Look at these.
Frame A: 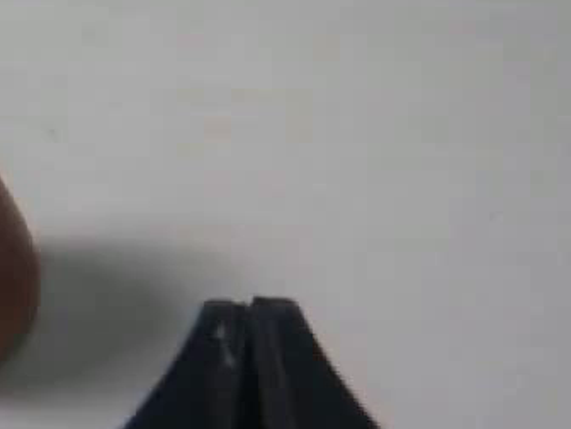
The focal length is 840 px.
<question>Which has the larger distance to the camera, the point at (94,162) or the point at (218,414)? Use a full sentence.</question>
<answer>Of the point at (94,162) and the point at (218,414), the one sitting further away is the point at (94,162).</answer>
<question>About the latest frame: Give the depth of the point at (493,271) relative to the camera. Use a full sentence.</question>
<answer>The point at (493,271) appears at a camera distance of 37.9 cm.</answer>
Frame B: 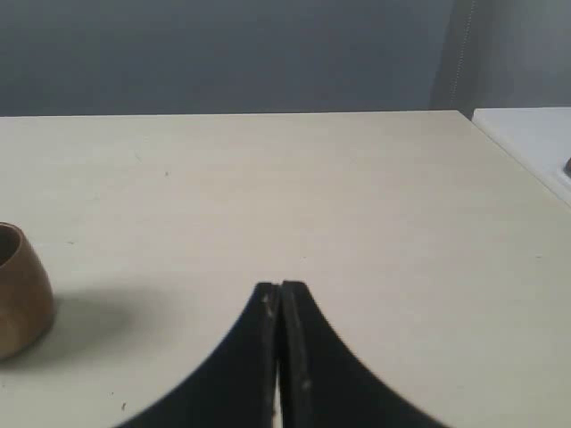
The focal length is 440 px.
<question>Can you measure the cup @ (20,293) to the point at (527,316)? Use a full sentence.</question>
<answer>Taking depth into account, the cup @ (20,293) and the point at (527,316) are 37.2 cm apart.</answer>
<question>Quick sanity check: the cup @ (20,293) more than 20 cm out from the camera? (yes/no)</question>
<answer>Yes</answer>
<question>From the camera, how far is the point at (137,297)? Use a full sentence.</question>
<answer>In camera coordinates, the point at (137,297) has a depth of 36.0 cm.</answer>
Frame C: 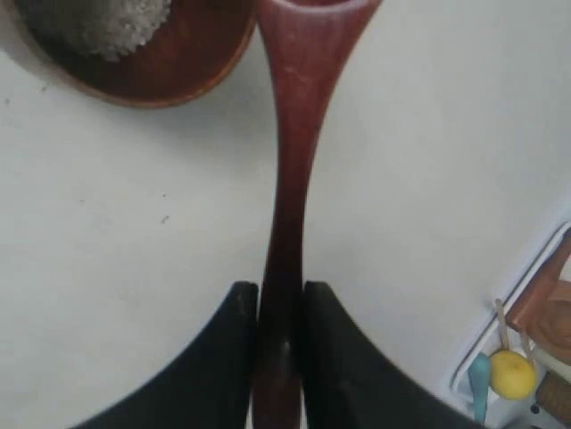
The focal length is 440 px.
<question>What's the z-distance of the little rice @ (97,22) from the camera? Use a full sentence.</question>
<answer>The camera is separated from the little rice @ (97,22) by 15.5 cm.</answer>
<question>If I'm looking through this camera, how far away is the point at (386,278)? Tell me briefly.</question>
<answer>The point at (386,278) sits 38.1 cm from the camera.</answer>
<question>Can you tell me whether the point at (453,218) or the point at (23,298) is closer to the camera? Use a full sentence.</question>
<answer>Between the point at (23,298) and the point at (453,218), the nearer to the camera turns out to be the point at (23,298).</answer>
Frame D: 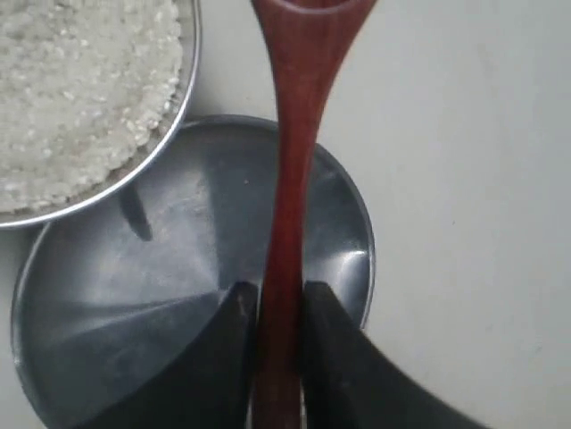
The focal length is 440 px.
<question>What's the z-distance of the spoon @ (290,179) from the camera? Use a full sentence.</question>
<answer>The spoon @ (290,179) has a depth from the camera of 10.2 cm.</answer>
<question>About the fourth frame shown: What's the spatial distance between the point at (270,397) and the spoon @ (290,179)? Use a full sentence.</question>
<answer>In the real scene, the point at (270,397) and the spoon @ (290,179) are separated by 5.2 cm, point to point.</answer>
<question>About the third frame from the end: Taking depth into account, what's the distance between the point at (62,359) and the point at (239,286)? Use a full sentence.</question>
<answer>The 3D distance between the point at (62,359) and the point at (239,286) comes to 13.8 cm.</answer>
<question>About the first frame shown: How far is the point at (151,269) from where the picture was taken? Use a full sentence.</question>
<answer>Seen from the camera, the point at (151,269) lies at a depth of 37.4 cm.</answer>
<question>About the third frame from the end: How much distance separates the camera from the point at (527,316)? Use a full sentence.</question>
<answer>From where the picture was taken, the point at (527,316) is about 35.3 cm away.</answer>
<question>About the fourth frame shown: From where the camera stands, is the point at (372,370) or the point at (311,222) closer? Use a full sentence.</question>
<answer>Between the point at (372,370) and the point at (311,222), the one that comes first in depth is the point at (372,370).</answer>
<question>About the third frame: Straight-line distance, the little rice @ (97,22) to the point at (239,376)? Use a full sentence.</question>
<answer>Taking depth into account, the little rice @ (97,22) and the point at (239,376) are 13.4 cm apart.</answer>
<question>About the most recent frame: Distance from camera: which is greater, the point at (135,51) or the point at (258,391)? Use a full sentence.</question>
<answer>Depth comparison of the point at (135,51) and the point at (258,391): the farther is the point at (135,51).</answer>
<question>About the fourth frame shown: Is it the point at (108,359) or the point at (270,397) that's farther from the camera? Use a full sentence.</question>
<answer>From the camera's viewpoint, the farther of the point at (108,359) and the point at (270,397) is the point at (108,359).</answer>
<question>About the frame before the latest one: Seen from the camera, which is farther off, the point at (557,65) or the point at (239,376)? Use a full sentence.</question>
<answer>From the camera's viewpoint, the farther of the point at (557,65) and the point at (239,376) is the point at (557,65).</answer>
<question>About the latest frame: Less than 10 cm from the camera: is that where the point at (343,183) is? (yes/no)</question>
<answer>No</answer>
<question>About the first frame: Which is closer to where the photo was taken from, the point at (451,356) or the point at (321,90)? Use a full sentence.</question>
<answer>When the point at (451,356) and the point at (321,90) are compared by distance to the camera, the closer is the point at (451,356).</answer>
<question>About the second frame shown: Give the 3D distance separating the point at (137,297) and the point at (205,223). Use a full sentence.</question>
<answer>The distance separating the point at (137,297) and the point at (205,223) is roughly 10.9 cm.</answer>
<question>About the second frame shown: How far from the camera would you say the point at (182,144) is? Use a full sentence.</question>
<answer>Relative to the camera, the point at (182,144) sits at a depth of 59.3 cm.</answer>
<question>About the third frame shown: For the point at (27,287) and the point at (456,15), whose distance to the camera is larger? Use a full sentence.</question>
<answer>Comparing the point at (27,287) with the point at (456,15), the object at greater depth is the point at (456,15).</answer>
